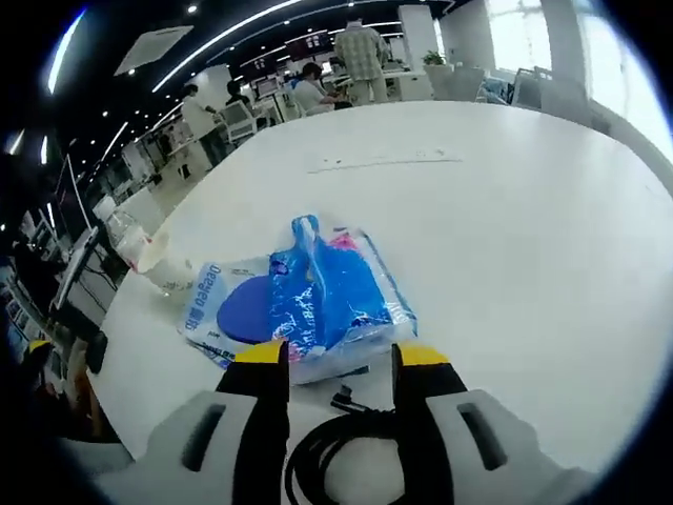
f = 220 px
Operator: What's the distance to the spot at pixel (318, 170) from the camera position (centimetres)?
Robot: 33.3 cm
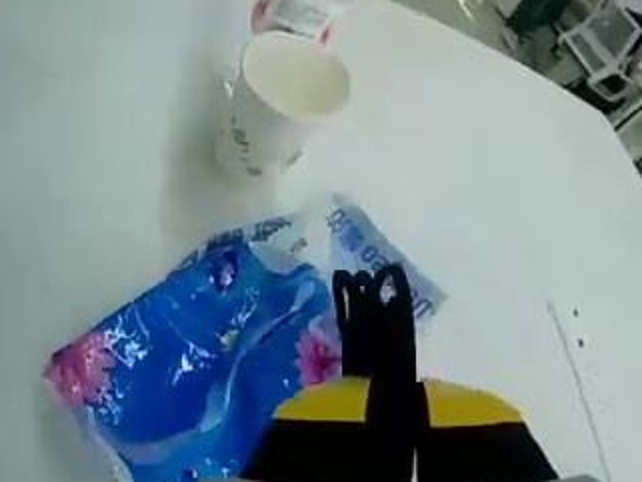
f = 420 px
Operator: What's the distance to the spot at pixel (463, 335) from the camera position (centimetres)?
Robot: 28.9 cm
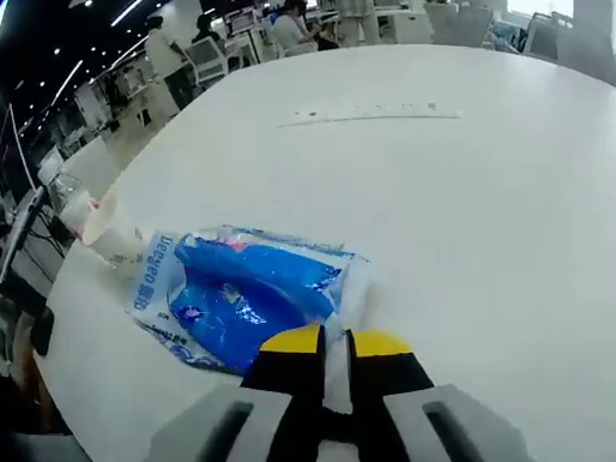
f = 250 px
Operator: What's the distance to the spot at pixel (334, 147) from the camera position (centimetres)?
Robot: 30.1 cm
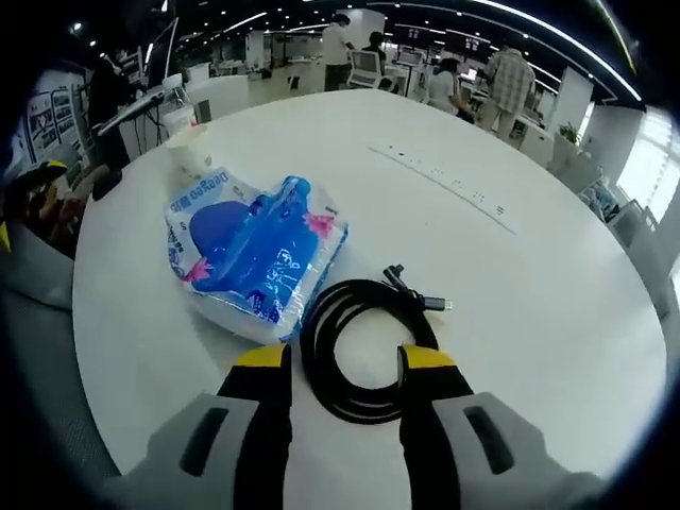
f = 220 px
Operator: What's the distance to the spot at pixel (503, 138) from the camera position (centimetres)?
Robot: 181.2 cm
